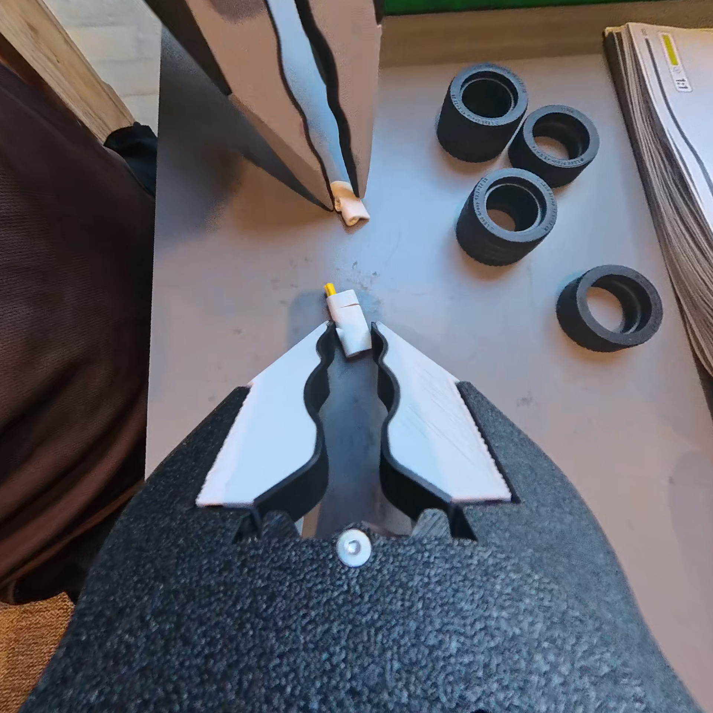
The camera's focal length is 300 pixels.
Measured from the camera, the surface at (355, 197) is 0.17 m away.
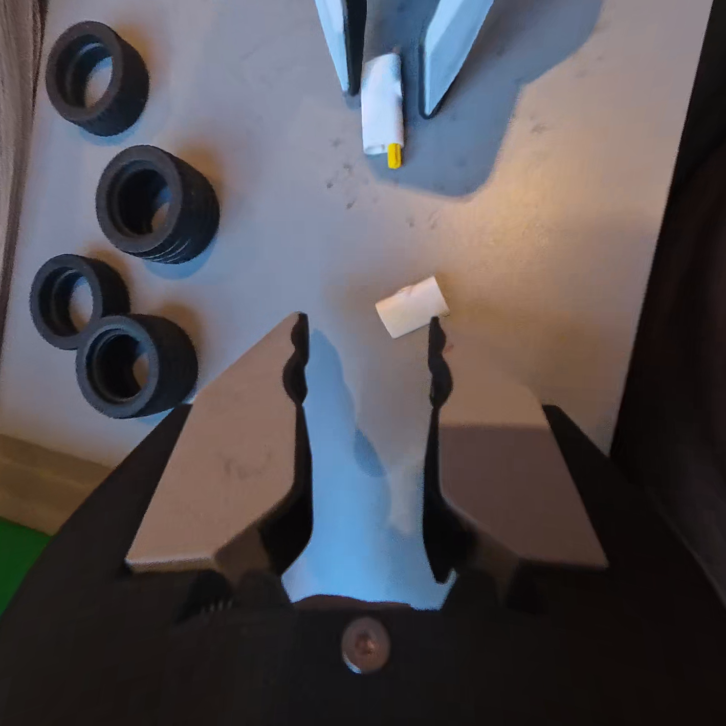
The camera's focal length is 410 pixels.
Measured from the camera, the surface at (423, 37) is 0.12 m away.
